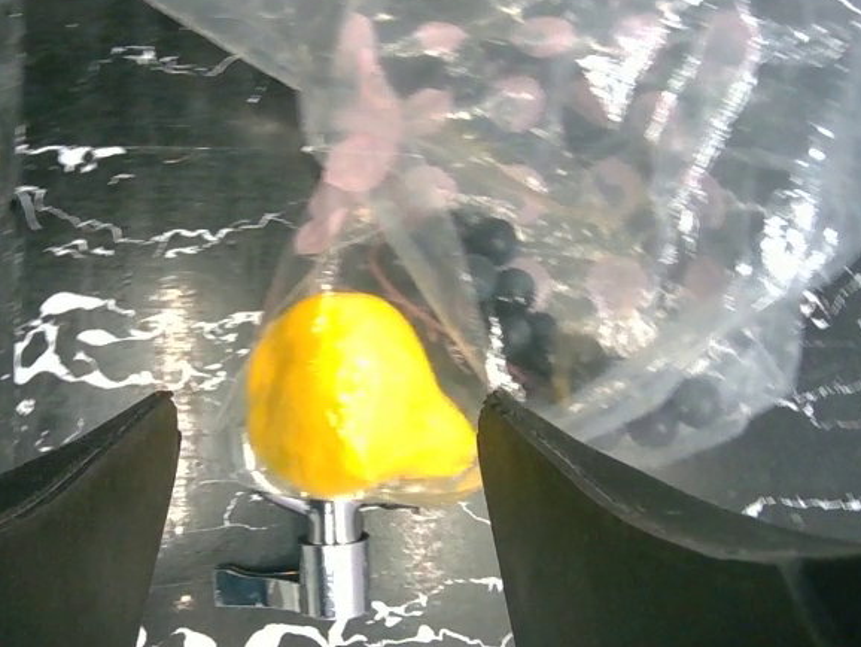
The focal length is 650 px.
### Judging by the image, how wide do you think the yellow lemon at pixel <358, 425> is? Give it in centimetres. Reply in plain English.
The true width of the yellow lemon at pixel <358, 425> is 6.7 centimetres.

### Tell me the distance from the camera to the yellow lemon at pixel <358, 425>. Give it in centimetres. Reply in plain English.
The yellow lemon at pixel <358, 425> has a depth from the camera of 21.1 centimetres.

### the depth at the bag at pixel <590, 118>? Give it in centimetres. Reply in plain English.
The depth of the bag at pixel <590, 118> is 28.2 centimetres.

